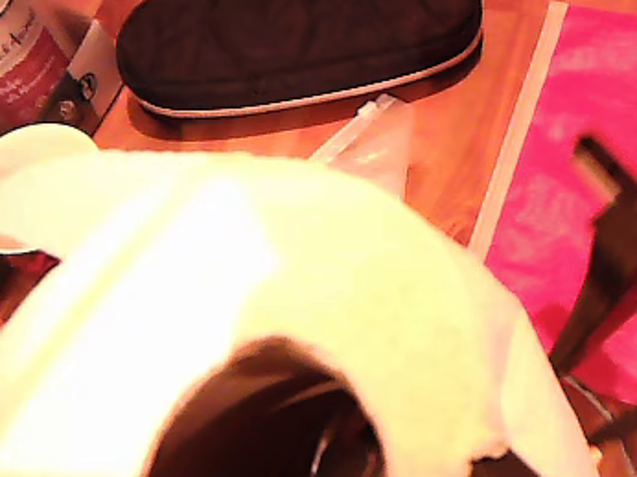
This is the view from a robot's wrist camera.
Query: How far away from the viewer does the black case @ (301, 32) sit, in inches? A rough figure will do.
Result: 21
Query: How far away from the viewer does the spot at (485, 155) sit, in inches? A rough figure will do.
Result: 20
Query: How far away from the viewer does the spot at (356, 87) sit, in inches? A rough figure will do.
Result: 21
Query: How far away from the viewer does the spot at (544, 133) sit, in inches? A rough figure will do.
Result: 20
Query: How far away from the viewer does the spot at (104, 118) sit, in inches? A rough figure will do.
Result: 23
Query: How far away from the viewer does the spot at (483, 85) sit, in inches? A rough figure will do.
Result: 21
